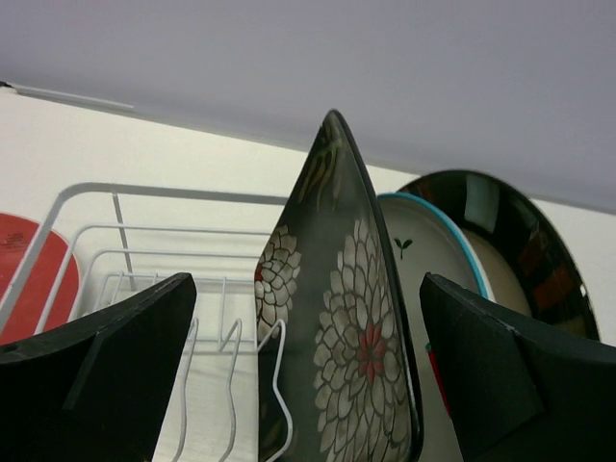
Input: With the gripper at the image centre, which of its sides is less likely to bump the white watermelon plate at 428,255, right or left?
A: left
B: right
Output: A: left
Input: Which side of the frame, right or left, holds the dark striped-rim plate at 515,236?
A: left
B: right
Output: B: right
